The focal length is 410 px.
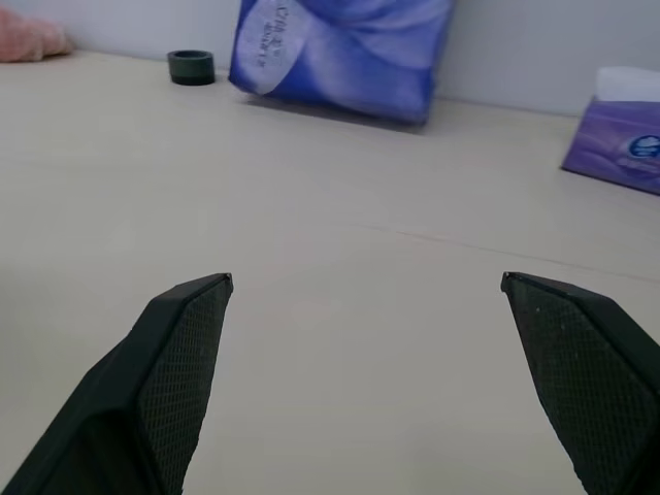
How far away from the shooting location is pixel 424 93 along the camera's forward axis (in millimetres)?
433

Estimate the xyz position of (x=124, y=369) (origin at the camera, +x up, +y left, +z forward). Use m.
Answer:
(-0.019, 0.030, 0.061)

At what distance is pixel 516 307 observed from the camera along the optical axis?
0.10 metres

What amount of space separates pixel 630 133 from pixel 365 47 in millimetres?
269

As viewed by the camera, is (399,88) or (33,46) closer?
(399,88)

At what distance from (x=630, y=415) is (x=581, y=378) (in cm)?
1.2

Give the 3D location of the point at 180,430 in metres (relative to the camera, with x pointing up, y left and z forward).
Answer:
(-0.032, 0.025, 0.071)

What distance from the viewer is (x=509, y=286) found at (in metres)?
0.10

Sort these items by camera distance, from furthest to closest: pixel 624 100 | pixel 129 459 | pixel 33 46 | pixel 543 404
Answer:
pixel 33 46, pixel 624 100, pixel 543 404, pixel 129 459

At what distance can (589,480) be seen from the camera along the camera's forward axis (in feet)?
0.23

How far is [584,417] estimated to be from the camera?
72 mm

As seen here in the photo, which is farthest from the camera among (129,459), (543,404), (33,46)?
(33,46)

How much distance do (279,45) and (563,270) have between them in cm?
37.3

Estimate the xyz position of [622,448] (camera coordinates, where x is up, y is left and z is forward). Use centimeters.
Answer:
(-3.1, -4.6, 6.3)

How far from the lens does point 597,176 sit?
15.69 inches

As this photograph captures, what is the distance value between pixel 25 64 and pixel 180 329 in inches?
28.87

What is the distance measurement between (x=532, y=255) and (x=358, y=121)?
0.921 ft

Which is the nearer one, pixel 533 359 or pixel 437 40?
pixel 533 359

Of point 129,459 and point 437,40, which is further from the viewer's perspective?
point 437,40

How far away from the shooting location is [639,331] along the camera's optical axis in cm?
6.7

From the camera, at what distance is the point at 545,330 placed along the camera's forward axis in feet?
0.28

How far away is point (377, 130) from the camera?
0.47 metres
